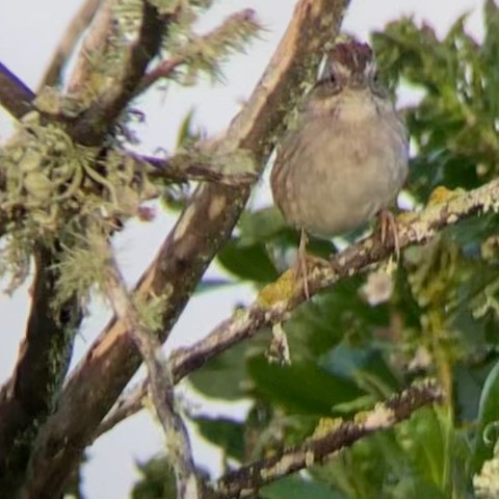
will need to grip the bird, how wide is it
Answer:
I'd put it at 5.2 centimetres.
